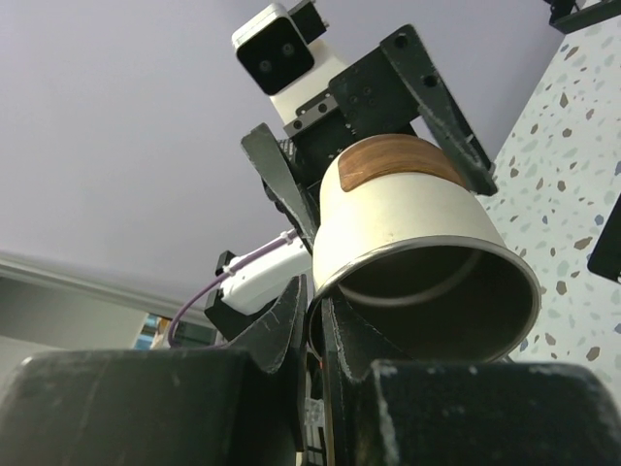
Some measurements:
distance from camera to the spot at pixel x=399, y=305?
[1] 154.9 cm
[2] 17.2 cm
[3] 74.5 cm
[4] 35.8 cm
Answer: 2
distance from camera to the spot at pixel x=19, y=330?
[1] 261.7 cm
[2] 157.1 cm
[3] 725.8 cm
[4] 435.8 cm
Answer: 1
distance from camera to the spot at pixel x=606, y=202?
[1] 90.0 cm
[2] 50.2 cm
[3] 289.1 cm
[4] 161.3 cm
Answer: 2
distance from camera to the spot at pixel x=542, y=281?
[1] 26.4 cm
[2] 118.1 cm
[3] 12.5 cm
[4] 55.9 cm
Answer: 4
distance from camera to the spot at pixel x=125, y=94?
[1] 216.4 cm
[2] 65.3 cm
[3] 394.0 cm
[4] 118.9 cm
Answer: 2
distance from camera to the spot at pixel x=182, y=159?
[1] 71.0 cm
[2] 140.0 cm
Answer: 1
